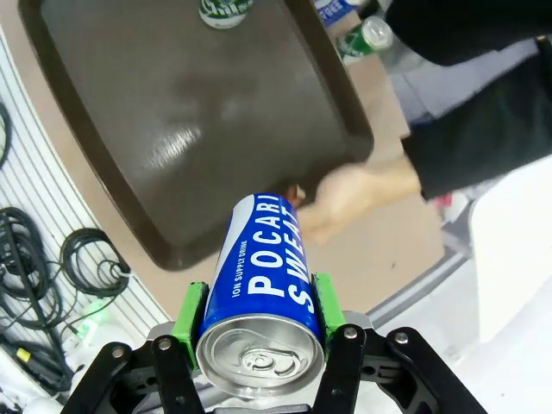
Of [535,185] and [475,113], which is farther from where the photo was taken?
[535,185]

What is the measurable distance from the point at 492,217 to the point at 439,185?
607mm

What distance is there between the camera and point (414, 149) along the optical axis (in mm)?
303

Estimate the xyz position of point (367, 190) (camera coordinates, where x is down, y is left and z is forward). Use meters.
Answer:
(-0.024, -0.090, 0.300)

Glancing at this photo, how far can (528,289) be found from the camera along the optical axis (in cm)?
90.7

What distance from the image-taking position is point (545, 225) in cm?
83.4

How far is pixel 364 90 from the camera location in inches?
21.14

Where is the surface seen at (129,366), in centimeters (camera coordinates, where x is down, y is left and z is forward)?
(5.1, 5.0, 9.0)

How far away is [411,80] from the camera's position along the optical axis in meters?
1.461

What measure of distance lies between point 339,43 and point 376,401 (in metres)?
1.595

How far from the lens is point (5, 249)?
55.8 centimetres

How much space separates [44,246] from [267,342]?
74.9 cm

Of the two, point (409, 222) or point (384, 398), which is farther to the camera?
point (384, 398)

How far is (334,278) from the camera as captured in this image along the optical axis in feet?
2.067

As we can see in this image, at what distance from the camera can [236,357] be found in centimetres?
10.9

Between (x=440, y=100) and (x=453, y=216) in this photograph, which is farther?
(x=453, y=216)

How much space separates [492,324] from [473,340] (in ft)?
2.114
